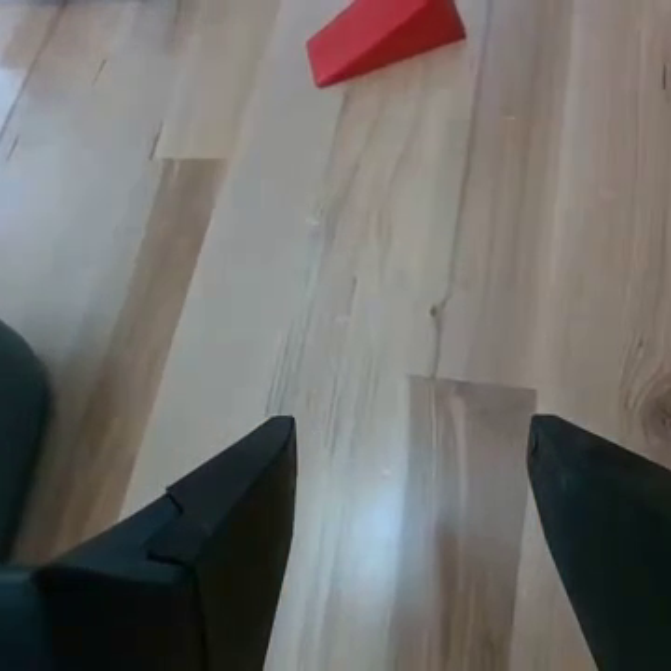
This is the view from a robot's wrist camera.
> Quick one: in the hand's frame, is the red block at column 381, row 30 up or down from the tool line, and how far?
0.091 meters up
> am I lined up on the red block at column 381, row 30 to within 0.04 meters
no
